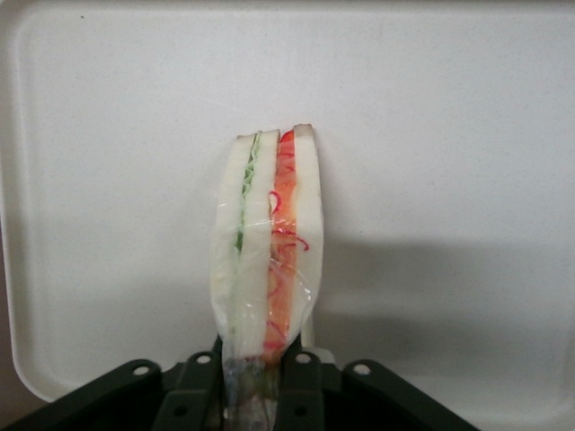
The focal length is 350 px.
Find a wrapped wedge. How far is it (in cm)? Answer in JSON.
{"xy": [268, 261], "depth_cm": 13.6}
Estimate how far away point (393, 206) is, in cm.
21.3
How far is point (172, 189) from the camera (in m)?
0.221
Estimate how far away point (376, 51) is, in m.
0.201
